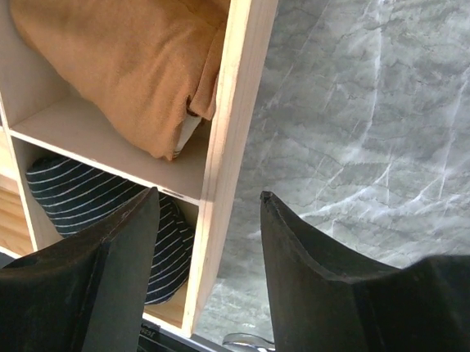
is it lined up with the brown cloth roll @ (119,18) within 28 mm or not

No

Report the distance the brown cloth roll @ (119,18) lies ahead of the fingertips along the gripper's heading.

I'd say 0.042 m.

